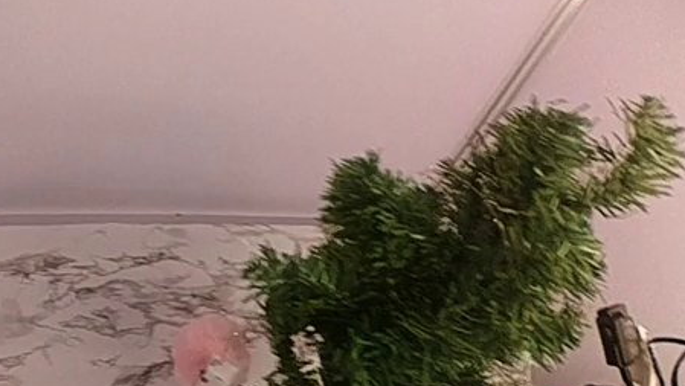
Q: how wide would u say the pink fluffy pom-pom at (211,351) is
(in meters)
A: 0.053 m
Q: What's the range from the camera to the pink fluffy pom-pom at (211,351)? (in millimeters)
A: 333 mm
